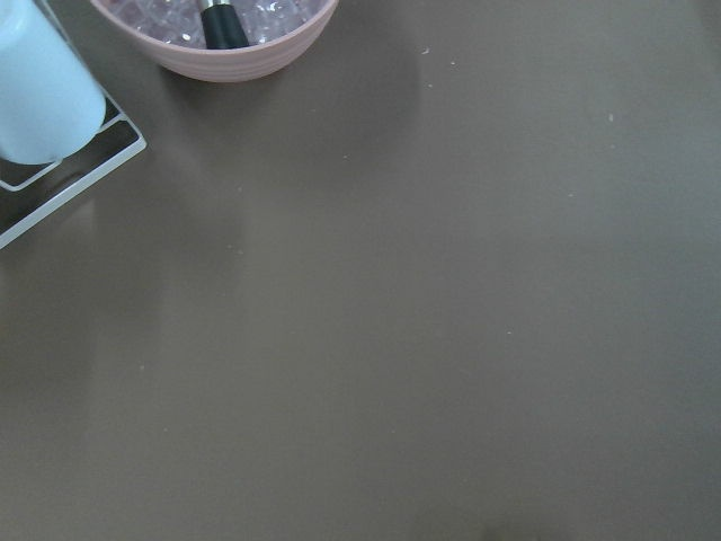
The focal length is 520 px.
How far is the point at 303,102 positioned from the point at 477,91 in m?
0.156

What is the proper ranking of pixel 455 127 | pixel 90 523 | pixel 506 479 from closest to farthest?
pixel 90 523
pixel 506 479
pixel 455 127

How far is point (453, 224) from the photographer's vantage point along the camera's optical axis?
0.443m

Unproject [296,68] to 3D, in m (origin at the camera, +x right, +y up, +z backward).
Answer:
(-0.056, 0.178, -0.454)

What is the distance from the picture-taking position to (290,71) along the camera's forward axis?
45.2 cm

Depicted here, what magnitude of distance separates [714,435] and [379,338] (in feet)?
0.963

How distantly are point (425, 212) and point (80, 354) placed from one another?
289 mm

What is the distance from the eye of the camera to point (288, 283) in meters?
0.416

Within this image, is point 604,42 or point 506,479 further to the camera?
point 604,42

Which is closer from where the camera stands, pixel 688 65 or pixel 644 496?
pixel 644 496

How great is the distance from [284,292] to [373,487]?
163mm

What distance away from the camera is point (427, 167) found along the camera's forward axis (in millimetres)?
451

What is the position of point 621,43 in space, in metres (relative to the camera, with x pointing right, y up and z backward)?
(0.250, 0.221, -0.502)

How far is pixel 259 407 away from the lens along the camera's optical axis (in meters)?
0.394

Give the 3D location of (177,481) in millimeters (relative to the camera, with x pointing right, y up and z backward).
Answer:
(-132, -150, -376)

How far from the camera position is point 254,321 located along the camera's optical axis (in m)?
0.406

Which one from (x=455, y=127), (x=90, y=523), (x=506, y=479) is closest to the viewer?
(x=90, y=523)

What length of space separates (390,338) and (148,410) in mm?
189

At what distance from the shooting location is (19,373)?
378 millimetres

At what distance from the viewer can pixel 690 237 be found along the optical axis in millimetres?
469

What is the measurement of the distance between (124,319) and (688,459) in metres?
0.463

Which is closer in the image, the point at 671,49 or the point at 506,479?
the point at 506,479

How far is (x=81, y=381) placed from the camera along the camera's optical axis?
0.382 metres
